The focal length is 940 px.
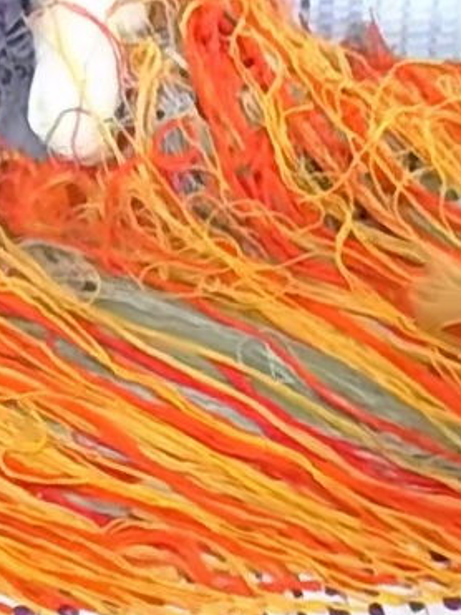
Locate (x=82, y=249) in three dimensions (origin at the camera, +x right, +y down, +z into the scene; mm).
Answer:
(-97, -37, 611)

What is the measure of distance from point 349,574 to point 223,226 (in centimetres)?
23.3

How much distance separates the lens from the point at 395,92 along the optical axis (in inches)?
25.10

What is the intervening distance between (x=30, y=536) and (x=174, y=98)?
0.919ft

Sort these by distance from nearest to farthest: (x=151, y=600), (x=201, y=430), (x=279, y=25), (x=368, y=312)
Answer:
1. (x=151, y=600)
2. (x=201, y=430)
3. (x=368, y=312)
4. (x=279, y=25)

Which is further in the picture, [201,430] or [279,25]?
[279,25]

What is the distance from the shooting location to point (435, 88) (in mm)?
641

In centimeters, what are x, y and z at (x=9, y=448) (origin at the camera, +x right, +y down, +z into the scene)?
(-12.3, 7.8, 50.9)

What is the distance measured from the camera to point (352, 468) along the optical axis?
50.5cm

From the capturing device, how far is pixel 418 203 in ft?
1.98

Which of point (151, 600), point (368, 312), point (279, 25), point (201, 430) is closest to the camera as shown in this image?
point (151, 600)

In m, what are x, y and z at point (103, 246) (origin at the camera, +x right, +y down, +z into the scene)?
(-0.082, -0.039, 0.610)

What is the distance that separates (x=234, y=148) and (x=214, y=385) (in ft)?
0.51

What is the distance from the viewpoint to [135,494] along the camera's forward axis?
49.6 centimetres

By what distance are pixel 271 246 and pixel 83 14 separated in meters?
0.18

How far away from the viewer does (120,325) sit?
55.9 centimetres

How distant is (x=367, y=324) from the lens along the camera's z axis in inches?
22.42

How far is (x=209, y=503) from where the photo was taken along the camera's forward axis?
0.49 meters

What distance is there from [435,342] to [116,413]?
190mm

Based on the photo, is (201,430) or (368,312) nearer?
(201,430)

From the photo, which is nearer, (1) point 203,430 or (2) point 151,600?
(2) point 151,600

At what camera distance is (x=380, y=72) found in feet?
2.15

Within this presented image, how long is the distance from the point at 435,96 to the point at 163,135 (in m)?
0.18
